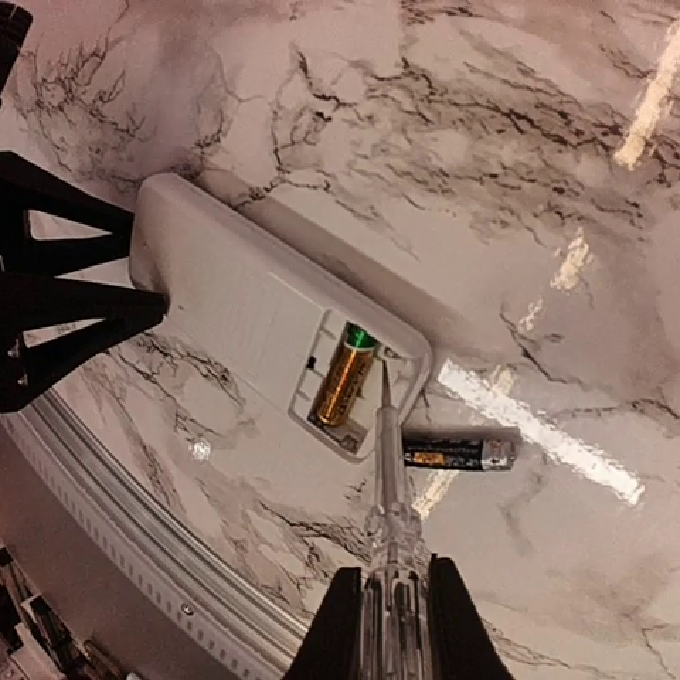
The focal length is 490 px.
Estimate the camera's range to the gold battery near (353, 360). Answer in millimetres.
152 millimetres.
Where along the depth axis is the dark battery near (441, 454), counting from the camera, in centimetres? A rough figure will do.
16 centimetres.
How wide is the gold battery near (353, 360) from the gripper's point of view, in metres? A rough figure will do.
0.01 metres.
